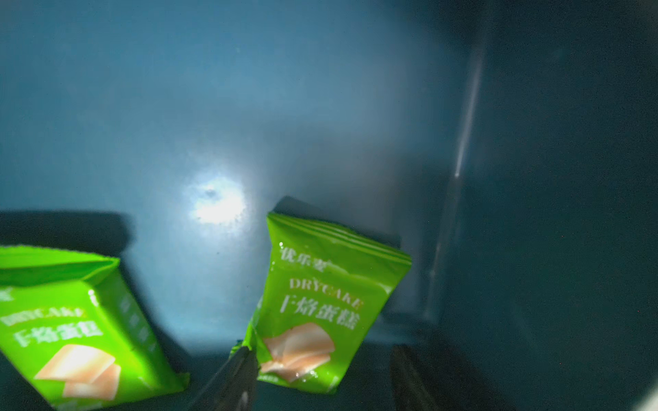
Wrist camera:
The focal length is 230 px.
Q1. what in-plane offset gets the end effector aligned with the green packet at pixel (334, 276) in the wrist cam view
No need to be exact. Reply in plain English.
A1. 0 inches to the left and 1 inch up in the gripper's frame.

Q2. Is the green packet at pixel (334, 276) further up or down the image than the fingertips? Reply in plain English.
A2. The green packet at pixel (334, 276) is further up in the image.

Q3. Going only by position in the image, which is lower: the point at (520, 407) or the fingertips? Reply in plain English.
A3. The point at (520, 407) is lower in the image.

